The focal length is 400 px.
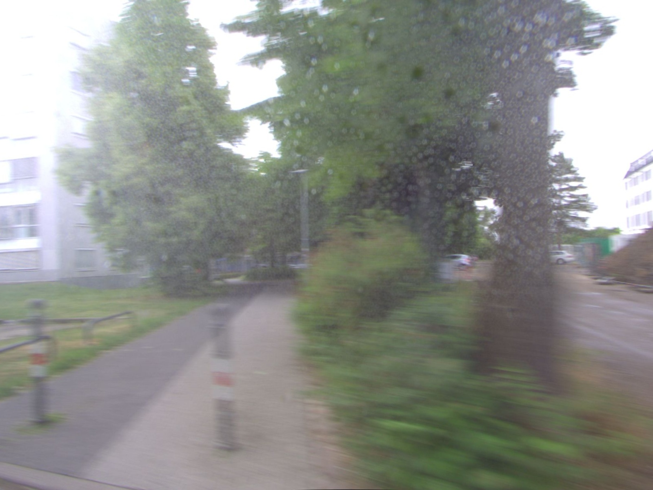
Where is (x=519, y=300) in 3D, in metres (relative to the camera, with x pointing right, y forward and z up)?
(1.23, 2.48, -0.34)

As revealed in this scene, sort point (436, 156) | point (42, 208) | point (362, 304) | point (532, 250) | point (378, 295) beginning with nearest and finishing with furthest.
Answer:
point (532, 250)
point (436, 156)
point (362, 304)
point (378, 295)
point (42, 208)

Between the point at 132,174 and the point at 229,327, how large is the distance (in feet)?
30.9

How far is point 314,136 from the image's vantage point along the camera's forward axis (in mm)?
2950

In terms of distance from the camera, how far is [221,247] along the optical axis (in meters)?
17.1

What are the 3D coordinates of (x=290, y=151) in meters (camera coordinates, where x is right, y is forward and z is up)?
(-0.26, 3.00, 0.66)

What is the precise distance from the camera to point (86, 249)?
2981 cm

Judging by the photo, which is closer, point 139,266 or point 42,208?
point 139,266

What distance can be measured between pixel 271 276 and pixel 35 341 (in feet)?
83.5

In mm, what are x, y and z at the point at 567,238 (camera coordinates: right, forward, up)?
(1575, 2548, 43)

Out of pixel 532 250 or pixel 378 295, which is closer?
pixel 532 250

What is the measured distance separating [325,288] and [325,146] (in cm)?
308

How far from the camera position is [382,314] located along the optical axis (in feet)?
16.0

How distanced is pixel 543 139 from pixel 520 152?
0.50 ft

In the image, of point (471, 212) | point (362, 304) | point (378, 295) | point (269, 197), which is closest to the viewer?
point (362, 304)

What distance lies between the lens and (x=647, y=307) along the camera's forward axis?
947 cm

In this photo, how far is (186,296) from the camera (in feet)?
59.8

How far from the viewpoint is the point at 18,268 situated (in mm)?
28896

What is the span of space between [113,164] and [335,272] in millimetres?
15031

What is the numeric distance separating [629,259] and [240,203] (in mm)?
19150

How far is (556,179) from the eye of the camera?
2.56 m

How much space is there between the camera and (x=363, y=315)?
4.92 metres
